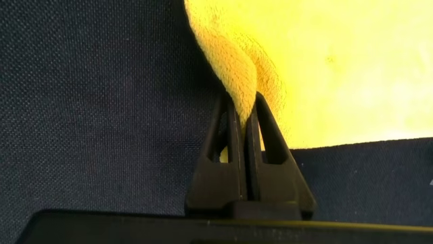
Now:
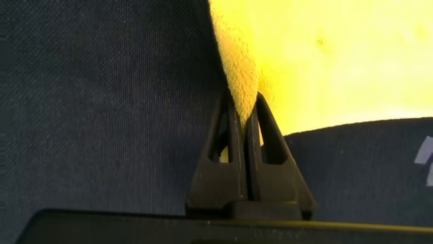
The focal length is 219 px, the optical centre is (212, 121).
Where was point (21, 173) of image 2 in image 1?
[16, 199]
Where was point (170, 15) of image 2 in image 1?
[178, 31]
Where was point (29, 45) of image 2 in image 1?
[21, 64]
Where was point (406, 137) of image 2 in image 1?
[423, 159]
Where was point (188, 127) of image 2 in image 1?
[194, 151]
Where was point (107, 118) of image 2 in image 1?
[108, 142]
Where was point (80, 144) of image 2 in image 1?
[79, 169]
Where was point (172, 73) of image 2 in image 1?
[179, 95]
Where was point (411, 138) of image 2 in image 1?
[428, 160]
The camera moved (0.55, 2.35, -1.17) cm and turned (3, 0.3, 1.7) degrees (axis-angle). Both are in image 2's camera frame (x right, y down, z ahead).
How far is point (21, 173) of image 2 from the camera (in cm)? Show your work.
In image 1: (16, 199)
Lens distortion: small
Without the rotation = (16, 199) rotated by (-3, -0.3, -1.7) degrees = (12, 219)
Disparity in y = 219 - 173 = 46 px
Pixels from centre = 219 - 121 = 98 px
Depth = (focal length × move down - pixels from centre × move ahead) / disparity = (219 × 2.35 - 98 × (-1.17)) / 46 = (514.65 - (-114.66)) / 46 = 629.31 / 46 = 13.7 cm
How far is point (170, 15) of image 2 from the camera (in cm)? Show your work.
In image 1: (178, 31)
Lens distortion: small
Without the rotation = (178, 31) rotated by (-3, -0.3, -1.7) degrees = (175, 45)
Disparity in y = 45 - 15 = 30 px
Pixels from centre = 45 - 121 = -76 px
Depth = (focal length × move down - pixels from centre × move ahead) / disparity = (219 × 2.35 - (-76) × (-1.17)) / 30 = (514.65 - 88.92) / 30 = 425.73 / 30 = 14.2 cm
